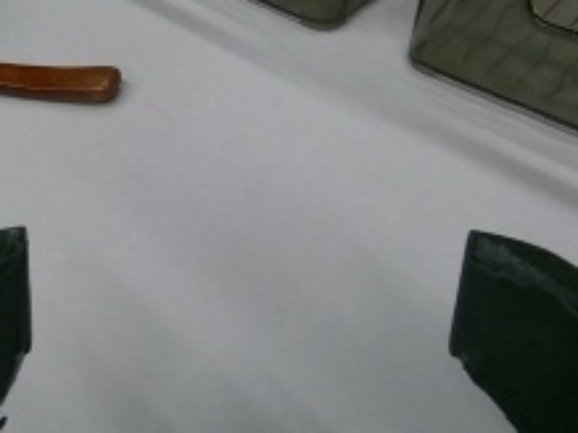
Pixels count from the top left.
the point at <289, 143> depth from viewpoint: 19.0 cm
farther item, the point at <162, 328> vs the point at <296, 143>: the point at <296, 143>
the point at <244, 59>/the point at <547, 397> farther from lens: the point at <244, 59>
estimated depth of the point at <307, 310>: 15.1 cm
